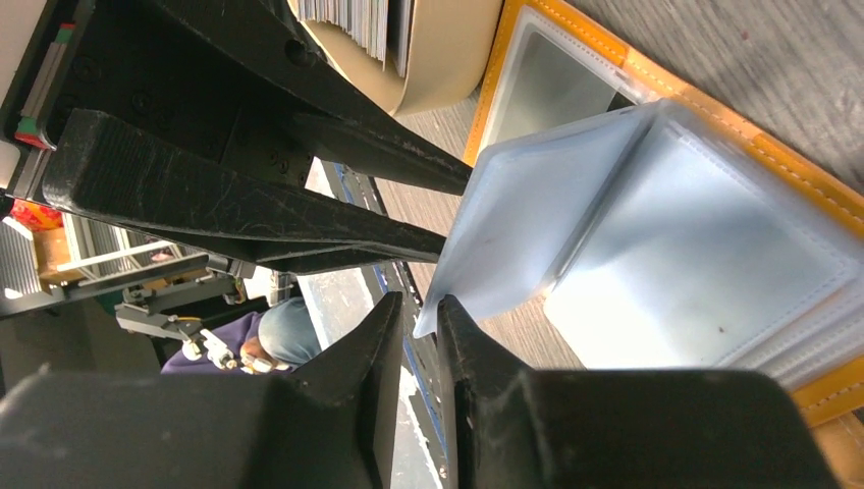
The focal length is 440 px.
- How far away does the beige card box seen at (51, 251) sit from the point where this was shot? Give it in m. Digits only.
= 3.035
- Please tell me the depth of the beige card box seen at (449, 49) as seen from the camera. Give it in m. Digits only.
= 0.165
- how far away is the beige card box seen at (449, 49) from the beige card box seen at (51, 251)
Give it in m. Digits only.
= 3.889
